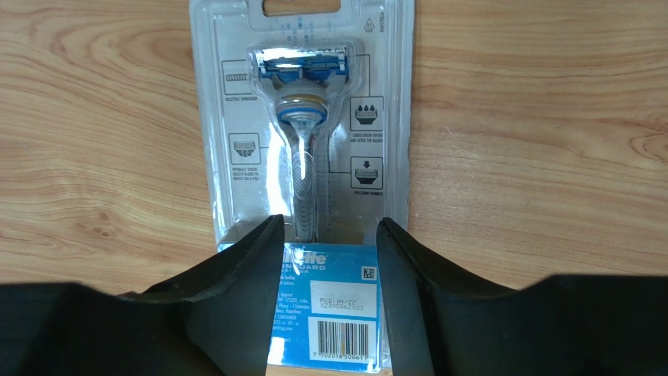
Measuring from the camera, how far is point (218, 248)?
0.577 feet

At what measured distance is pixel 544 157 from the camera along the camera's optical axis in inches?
6.09

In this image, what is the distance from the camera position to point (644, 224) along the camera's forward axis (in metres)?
0.156

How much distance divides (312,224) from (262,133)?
5.1cm

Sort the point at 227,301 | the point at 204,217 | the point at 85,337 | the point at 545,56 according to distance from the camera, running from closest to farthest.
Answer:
the point at 85,337 → the point at 227,301 → the point at 545,56 → the point at 204,217

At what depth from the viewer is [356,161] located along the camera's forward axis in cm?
16.4

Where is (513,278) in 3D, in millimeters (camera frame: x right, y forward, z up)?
(94, 172, -47)

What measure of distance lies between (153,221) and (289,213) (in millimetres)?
82

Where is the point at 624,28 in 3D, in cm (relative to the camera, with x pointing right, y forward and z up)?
(12.2, 13.8, 6.5)

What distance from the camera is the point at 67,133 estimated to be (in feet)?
0.609

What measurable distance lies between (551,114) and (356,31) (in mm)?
95

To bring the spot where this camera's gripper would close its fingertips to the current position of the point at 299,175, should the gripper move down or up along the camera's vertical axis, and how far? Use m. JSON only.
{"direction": "up", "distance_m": 0.022}

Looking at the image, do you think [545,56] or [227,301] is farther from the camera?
[545,56]

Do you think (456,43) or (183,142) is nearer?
(456,43)

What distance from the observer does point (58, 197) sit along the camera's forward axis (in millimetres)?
197

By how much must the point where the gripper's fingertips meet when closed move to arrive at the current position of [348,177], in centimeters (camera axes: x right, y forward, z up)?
(1.0, 1.7, 2.2)

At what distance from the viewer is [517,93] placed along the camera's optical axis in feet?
0.491

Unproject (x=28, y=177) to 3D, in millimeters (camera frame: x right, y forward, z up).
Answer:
(-177, 196, 5)

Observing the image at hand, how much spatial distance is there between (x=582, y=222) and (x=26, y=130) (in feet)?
0.978

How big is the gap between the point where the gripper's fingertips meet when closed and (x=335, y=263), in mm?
21

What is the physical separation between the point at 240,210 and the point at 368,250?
0.071m

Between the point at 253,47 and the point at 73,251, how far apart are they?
16.8 centimetres

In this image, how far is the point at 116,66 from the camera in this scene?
0.172m

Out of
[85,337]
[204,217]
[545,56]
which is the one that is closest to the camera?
[85,337]

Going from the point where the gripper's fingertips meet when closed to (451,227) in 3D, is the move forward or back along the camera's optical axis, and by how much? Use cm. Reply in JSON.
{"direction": "forward", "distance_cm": 2.0}

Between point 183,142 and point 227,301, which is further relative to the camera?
point 183,142

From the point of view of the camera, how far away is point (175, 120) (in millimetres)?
175
